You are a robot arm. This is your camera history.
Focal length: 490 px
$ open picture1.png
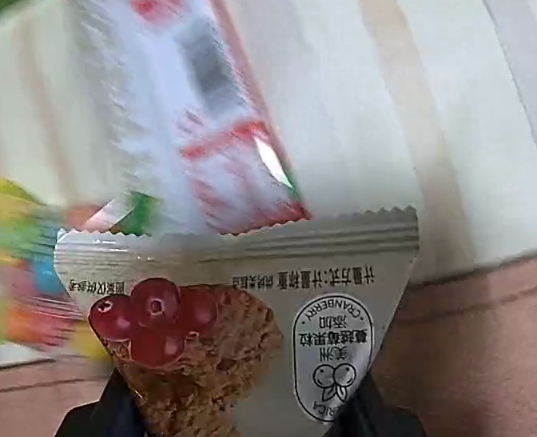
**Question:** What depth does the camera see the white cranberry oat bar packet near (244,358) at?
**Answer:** The depth of the white cranberry oat bar packet near (244,358) is 0.093 m.

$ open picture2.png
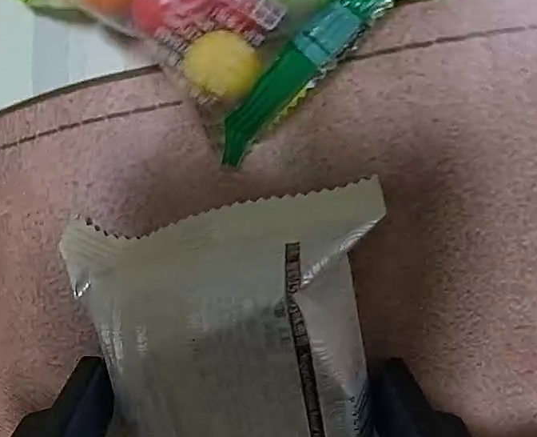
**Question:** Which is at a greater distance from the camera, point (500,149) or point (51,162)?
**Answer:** Between point (51,162) and point (500,149), the one that lies farther from the camera is point (51,162).

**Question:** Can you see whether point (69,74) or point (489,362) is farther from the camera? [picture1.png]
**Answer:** Of point (69,74) and point (489,362), the camera is farther from point (69,74).

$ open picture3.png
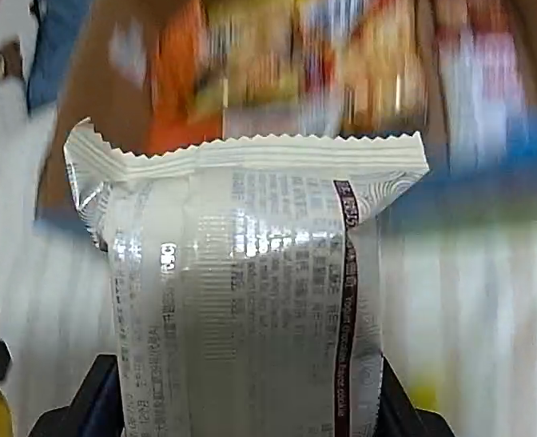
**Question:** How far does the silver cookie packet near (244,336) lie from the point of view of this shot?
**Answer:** The silver cookie packet near (244,336) appears at a camera distance of 0.085 m.

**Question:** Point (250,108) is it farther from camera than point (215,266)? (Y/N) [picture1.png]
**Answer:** Y.

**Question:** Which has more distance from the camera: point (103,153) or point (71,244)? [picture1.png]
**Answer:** Of the pair point (71,244) and point (103,153), the one farther out is point (103,153).

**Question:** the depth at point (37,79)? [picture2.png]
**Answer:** From where the picture was taken, point (37,79) is about 0.126 m away.

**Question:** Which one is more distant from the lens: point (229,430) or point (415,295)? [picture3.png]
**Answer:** Between point (229,430) and point (415,295), the greater distance from the camera belongs to point (415,295).

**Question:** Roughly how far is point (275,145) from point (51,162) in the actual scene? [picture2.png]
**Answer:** The 3D distance between point (275,145) and point (51,162) comes to 0.063 m.

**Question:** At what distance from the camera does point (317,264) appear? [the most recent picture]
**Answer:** The depth of point (317,264) is 0.085 m.

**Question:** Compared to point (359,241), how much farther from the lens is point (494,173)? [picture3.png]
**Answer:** Behind point (359,241), at a greater camera distance, sits point (494,173), by 0.147 m.

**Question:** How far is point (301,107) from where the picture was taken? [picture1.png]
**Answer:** Point (301,107) has a depth from the camera of 0.167 m.

